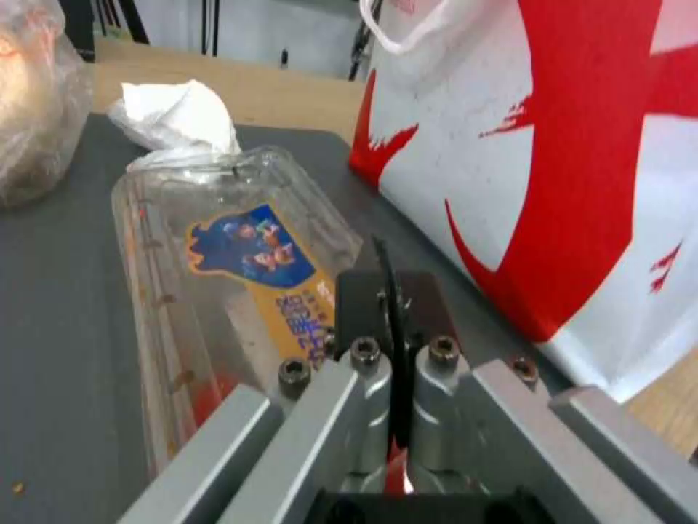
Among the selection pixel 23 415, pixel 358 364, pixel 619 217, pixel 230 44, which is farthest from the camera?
pixel 230 44

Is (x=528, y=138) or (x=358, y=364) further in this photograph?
(x=528, y=138)

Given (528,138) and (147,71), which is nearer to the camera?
(528,138)

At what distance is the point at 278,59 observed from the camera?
2.691 meters

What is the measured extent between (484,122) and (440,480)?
172mm

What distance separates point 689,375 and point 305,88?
550 mm

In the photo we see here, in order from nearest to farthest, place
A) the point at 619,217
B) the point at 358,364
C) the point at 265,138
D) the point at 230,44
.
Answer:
the point at 358,364, the point at 619,217, the point at 265,138, the point at 230,44

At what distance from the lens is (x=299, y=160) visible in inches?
14.27

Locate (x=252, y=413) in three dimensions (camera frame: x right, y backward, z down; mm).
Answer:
(-21, -78, 25)

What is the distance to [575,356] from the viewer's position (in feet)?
0.681

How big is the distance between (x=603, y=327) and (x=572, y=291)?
21mm

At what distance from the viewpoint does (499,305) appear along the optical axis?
0.815ft

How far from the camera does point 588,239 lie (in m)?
0.187

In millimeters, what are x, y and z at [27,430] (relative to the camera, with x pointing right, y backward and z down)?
(-111, -121, 45)

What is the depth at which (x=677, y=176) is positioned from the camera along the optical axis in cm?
16.1

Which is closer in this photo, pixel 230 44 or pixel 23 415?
pixel 23 415

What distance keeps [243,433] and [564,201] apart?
0.621ft

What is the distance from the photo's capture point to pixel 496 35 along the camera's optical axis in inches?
7.76

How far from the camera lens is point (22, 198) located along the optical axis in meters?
0.203

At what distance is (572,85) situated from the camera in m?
0.173

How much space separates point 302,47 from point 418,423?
2.966 metres

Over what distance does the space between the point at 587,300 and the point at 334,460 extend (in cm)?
18.4

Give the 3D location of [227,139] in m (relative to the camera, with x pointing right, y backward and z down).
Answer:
(-0.093, -0.275, -0.070)
